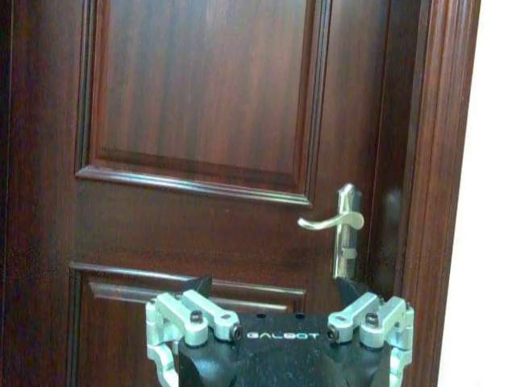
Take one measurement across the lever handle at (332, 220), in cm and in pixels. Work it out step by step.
Physical size ≈ 12.0 cm
Edges: (297, 221), (363, 220)
Size in pixels = sqrt((363 - 297)^2 + (221 - 220)^2) = 66 px
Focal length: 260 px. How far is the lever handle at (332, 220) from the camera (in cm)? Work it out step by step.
Depth = focal length * physical size / size in pixels = 260 * 12.0 / 66 = 47.3 cm
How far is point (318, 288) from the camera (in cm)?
50.9
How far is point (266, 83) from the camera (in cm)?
49.4
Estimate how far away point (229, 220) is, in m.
0.50
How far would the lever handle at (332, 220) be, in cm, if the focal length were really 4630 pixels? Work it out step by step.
Depth = focal length * physical size / size in pixels = 4630 * 12.0 / 66 = 841.8 cm
